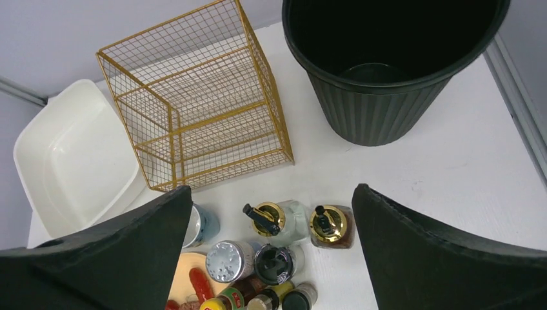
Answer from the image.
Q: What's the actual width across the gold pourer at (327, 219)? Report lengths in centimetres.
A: 3.6
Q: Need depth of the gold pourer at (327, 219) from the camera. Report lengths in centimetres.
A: 25.2
